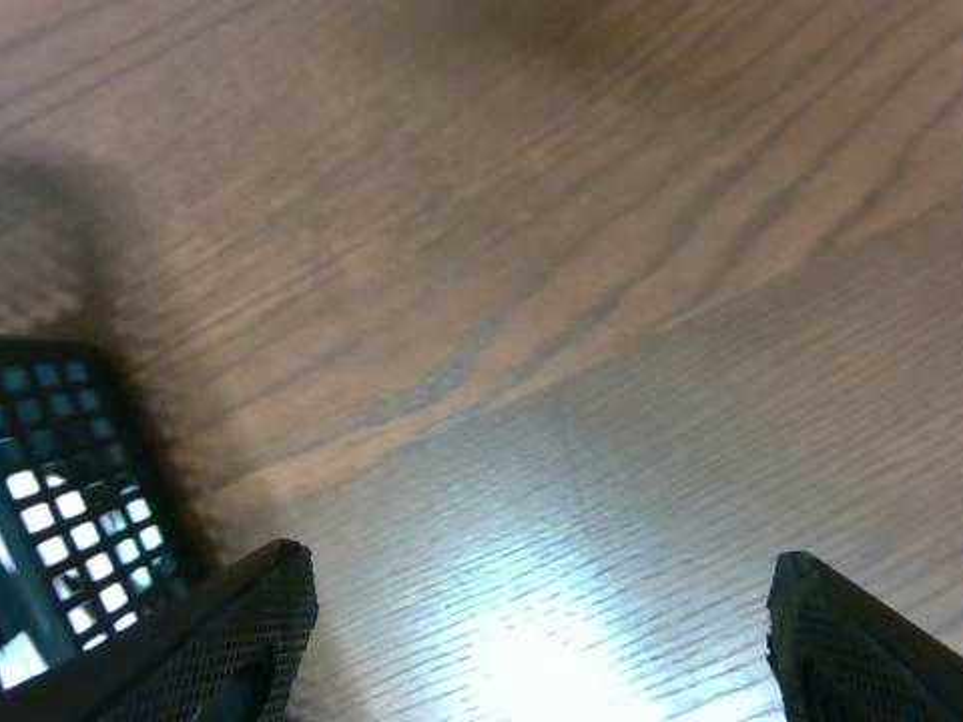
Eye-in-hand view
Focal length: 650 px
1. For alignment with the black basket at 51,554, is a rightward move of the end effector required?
No.
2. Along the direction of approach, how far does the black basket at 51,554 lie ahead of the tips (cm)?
9.6
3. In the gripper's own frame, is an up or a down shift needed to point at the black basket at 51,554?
down
